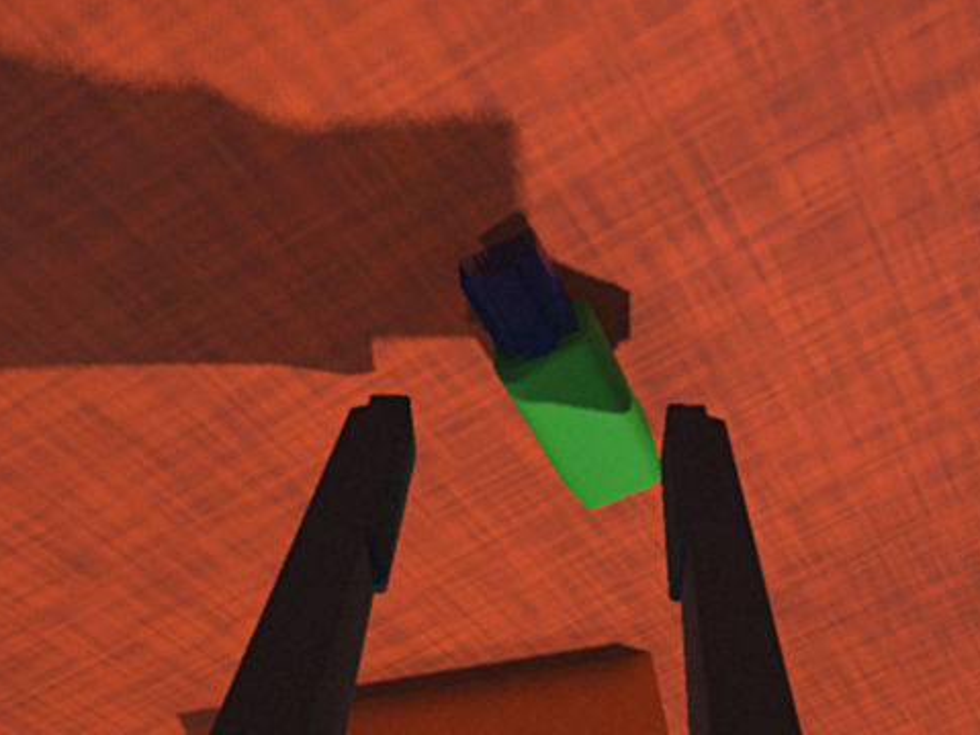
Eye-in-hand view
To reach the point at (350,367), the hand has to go left.
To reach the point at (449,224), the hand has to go left.
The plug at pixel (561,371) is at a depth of 12.8 cm.
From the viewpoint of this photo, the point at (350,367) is 13.7 cm away.
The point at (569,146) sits 3.9 cm from the gripper's fingertips.
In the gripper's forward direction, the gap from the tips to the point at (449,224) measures 1.8 cm.
